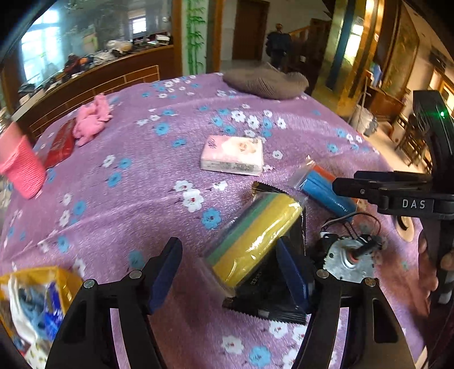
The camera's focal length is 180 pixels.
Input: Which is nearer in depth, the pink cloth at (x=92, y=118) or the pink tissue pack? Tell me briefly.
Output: The pink tissue pack, it seems.
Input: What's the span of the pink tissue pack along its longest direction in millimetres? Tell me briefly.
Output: Estimated 74 mm.
